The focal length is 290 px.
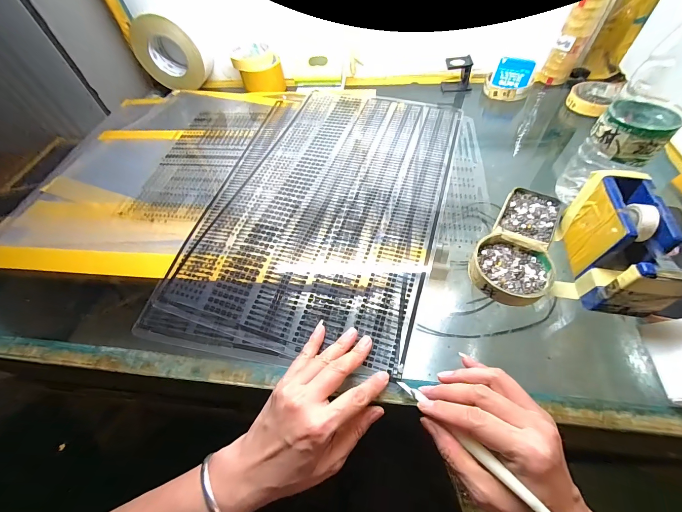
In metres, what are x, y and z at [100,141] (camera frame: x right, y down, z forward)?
(-0.447, -0.213, 0.536)

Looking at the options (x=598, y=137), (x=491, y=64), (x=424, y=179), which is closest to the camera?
(x=598, y=137)

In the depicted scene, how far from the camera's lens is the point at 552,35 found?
530mm

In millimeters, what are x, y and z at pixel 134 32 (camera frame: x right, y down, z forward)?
(-411, -445, 573)

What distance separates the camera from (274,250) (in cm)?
35.9

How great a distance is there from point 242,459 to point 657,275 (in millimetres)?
366

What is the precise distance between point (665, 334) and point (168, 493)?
45.2 cm

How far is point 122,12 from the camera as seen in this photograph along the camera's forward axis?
1.880ft

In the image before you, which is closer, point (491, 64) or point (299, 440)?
point (299, 440)

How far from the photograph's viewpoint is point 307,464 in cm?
21.7

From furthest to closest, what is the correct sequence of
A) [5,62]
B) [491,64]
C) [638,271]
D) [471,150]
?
[5,62] > [491,64] > [471,150] > [638,271]

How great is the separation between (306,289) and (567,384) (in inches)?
16.36

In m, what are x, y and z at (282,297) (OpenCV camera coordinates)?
(-0.066, 0.047, 0.326)

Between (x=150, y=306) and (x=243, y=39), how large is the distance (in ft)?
2.032

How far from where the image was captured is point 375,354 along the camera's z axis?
28.9 centimetres

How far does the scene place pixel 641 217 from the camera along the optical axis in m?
0.265

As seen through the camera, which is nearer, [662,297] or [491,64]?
[662,297]

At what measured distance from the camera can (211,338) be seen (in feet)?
1.029

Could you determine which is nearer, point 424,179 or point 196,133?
point 424,179

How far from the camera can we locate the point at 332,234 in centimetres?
36.5

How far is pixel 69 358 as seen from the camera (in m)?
0.318

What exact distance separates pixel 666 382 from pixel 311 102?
0.618 metres

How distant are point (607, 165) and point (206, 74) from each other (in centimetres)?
75.7
